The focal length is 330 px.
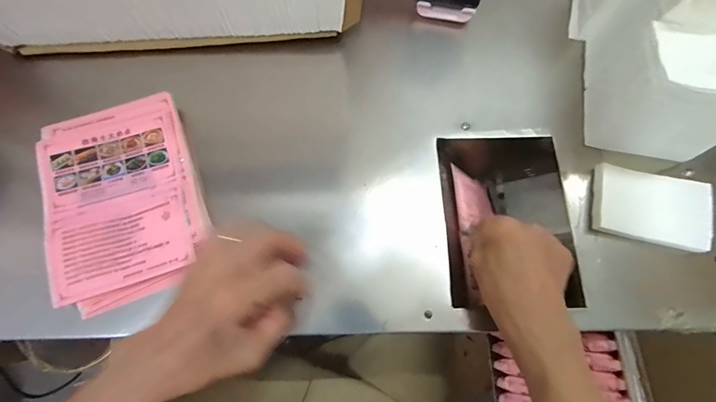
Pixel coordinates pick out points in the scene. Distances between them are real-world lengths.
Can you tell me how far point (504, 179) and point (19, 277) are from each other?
3.185 feet

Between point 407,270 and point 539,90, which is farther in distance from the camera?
point 407,270

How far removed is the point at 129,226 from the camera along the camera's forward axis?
30.7 centimetres

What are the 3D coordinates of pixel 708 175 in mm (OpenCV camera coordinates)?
(363, -26, 342)

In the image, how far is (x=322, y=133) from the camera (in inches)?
22.08

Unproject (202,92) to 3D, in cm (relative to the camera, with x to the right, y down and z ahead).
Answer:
(-20.4, -14.2, 43.4)

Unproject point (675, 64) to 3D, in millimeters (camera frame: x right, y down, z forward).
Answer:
(243, -105, 254)

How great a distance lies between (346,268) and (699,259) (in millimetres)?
486

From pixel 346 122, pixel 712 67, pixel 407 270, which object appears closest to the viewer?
pixel 712 67

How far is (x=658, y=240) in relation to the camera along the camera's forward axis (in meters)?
0.317

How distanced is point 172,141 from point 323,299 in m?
0.424

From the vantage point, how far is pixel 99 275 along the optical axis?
29.0 centimetres

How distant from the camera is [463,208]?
38.1 centimetres

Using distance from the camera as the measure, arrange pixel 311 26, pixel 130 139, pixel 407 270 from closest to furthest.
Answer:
pixel 130 139 → pixel 311 26 → pixel 407 270

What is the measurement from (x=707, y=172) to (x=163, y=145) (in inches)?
21.86

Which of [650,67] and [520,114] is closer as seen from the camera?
[650,67]

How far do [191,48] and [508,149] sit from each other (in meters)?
0.426

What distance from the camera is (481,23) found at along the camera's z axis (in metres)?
0.419

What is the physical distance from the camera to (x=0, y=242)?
2.158 ft

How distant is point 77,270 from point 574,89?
22.03 inches

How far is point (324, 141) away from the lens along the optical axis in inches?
22.63

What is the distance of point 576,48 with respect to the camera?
39.2cm

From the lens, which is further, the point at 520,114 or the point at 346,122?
the point at 346,122
